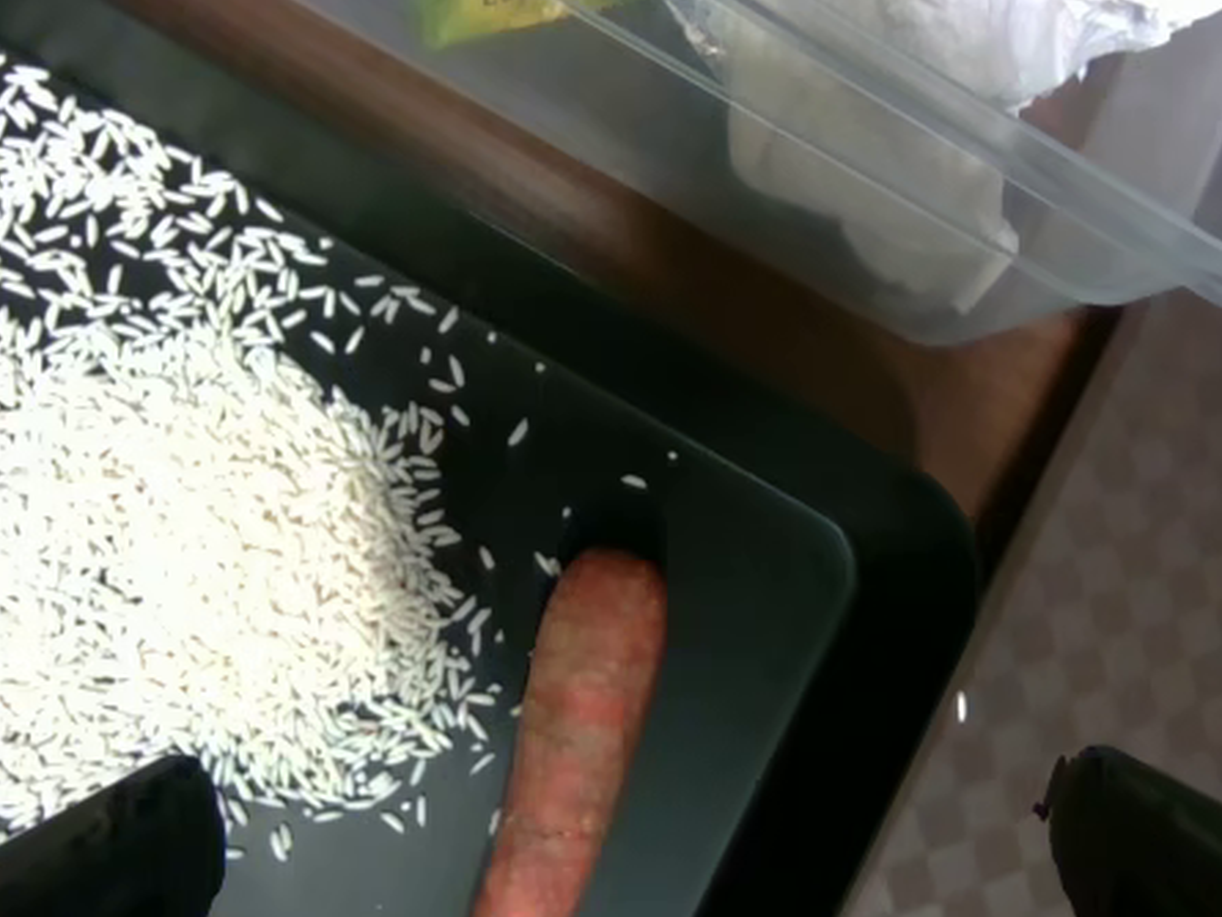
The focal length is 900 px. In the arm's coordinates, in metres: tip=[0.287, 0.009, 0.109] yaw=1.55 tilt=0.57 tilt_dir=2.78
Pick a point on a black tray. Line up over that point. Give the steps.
Black tray: pixel (808, 539)
Spot straight below the gripper: (528, 678)
Offset right in the picture ≈ 0.071 m
Offset up in the picture ≈ 0.030 m
Picture right, in the arm's axes = (cos(yaw), sin(yaw)) = (cos(1.55), sin(1.55)) = (0.021, 1.000)
Picture up, in the arm's axes = (-sin(yaw), cos(yaw)) = (-1.000, 0.021)
Move = offset right × picture right + offset up × picture up = 0.071 × (0.021, 1.000) + 0.030 × (-1.000, 0.021) = (-0.029, 0.072) m
Target = tip + move = (0.287, 0.009) + (-0.029, 0.072) = (0.258, 0.081) m
Distance to move = √((-0.029)² + 0.072²) = 0.078 m
Lined up before the move (within 0.02 m)? 0.078 ≥ 0.02, so no
